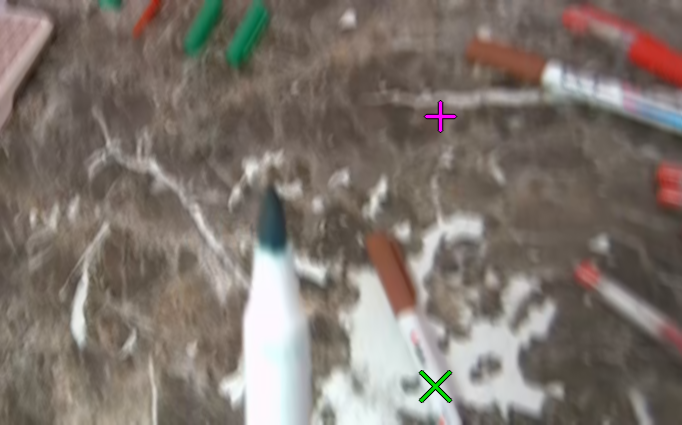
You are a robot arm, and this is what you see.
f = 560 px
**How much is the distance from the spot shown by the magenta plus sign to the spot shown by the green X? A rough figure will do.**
~13 cm

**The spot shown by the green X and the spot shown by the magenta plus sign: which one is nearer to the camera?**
the spot shown by the green X

